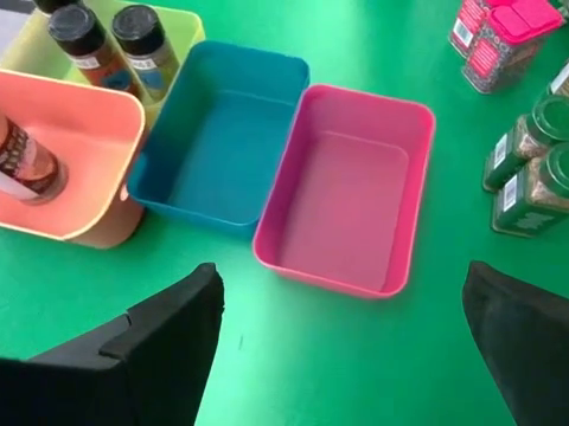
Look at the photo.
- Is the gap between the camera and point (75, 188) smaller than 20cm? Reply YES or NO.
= NO
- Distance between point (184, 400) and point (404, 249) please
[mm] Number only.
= 268
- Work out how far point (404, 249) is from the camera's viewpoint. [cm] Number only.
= 31.9
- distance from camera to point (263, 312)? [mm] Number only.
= 360
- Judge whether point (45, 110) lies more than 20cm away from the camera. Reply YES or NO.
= YES
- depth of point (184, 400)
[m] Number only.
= 0.080
